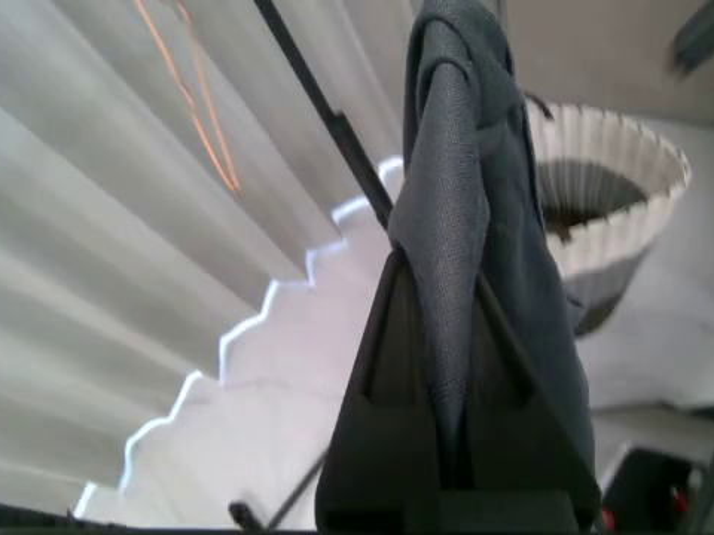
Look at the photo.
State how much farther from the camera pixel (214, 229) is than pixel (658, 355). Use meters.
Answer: 0.35
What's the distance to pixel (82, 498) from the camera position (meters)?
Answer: 1.45
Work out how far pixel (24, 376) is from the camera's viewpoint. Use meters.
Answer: 1.21
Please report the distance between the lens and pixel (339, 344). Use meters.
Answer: 1.43
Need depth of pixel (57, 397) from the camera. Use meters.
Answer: 1.29
